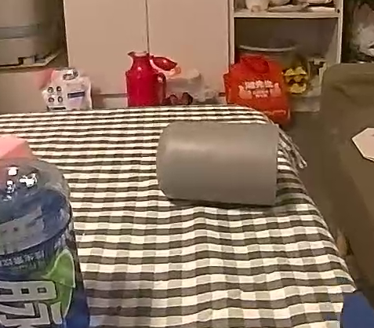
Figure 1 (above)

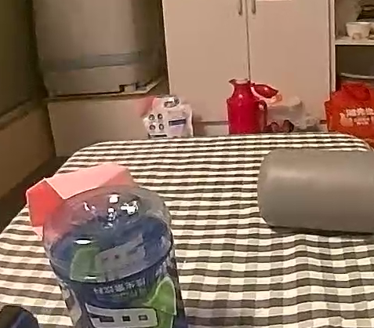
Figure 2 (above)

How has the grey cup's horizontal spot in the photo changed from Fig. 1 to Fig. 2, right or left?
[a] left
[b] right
[b]
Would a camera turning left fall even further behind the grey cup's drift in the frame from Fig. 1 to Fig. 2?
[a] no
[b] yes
[b]
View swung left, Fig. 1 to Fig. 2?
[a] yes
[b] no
[a]
